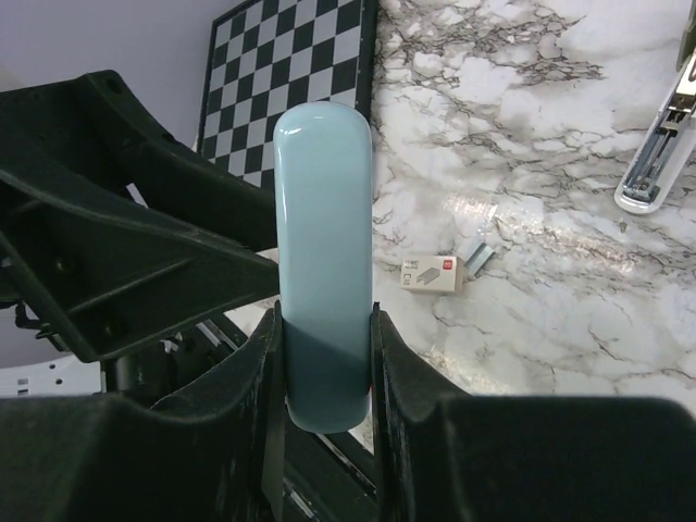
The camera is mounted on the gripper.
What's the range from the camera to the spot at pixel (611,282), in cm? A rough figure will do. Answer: 30 cm
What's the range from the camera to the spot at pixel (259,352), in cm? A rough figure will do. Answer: 10 cm
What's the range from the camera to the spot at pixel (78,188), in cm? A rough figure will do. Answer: 15 cm
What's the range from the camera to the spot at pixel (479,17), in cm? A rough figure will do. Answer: 40 cm
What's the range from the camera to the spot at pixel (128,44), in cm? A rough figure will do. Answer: 60 cm
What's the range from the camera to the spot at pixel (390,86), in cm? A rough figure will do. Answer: 45 cm
